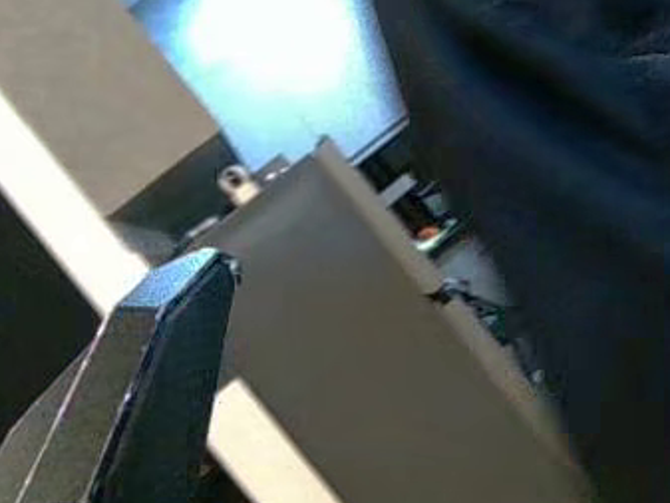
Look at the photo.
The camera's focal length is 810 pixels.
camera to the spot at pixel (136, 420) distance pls 7.9 centimetres
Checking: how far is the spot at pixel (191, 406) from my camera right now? 9.4 centimetres
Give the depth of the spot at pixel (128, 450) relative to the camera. 7.7 centimetres
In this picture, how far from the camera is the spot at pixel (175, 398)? 8.9 centimetres
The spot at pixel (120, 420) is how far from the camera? 7.8 centimetres
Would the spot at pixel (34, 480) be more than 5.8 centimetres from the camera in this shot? yes
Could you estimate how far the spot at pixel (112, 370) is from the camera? 8.3 centimetres
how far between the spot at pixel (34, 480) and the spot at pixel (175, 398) 1.8 centimetres
